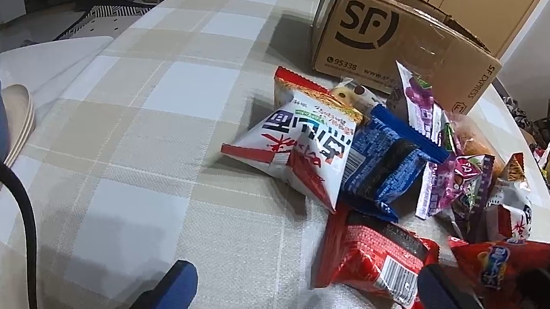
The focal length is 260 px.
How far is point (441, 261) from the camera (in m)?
0.202
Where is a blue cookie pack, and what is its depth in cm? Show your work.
Location: (386, 157)
Edges: (351, 145), (409, 186)
Apparent size = √((409 - 351)² + (186 - 145)²) = 71 px
Actual size ≈ 5.1 cm
Distance = focal length · actual size / apparent size = 260 · 5.1 / 71 = 18.7 cm
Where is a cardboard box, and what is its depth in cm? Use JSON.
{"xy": [368, 25], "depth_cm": 23.2}
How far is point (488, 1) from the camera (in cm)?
154.2
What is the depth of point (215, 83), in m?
0.243
